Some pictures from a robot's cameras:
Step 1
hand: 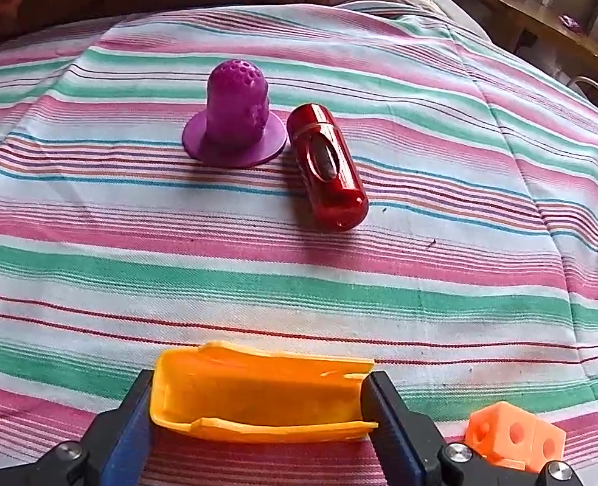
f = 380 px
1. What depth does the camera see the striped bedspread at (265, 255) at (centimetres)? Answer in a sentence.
The camera is 15.5 cm from the striped bedspread at (265, 255).
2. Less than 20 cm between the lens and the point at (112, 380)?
Yes
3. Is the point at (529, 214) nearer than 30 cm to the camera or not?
Yes
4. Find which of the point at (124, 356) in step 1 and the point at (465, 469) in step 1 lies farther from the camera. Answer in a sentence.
It would be the point at (124, 356) in step 1.
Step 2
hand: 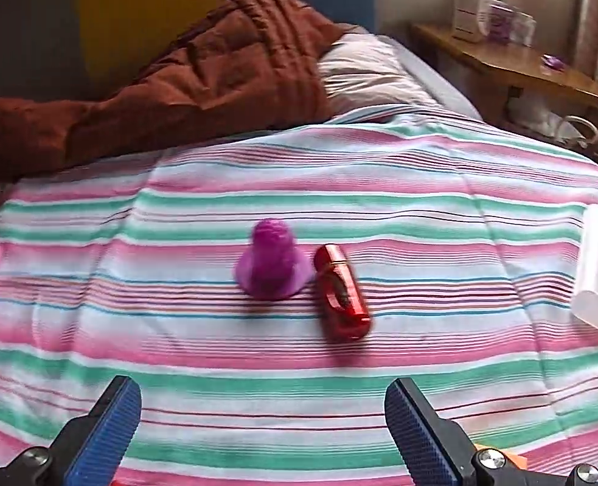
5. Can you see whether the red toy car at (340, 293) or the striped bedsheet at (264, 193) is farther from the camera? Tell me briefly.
The striped bedsheet, by depth.
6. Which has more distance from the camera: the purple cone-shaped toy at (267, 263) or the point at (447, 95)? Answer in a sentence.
The point at (447, 95) is more distant.
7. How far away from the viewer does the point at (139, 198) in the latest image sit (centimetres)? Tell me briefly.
Roughly 33.1 cm from the viewpoint.
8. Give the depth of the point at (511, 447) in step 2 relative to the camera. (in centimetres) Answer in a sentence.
It's roughly 17.1 cm from the lens.
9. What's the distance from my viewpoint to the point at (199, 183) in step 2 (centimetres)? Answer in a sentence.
I'd say 35.5 cm.
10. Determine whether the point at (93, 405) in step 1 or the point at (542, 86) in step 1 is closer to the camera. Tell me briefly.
The point at (93, 405) in step 1, it seems.
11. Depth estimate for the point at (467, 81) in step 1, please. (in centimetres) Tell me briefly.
Roughly 29.3 cm.
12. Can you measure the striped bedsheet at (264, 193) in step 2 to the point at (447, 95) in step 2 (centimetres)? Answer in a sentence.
It comes to 43.5 cm.
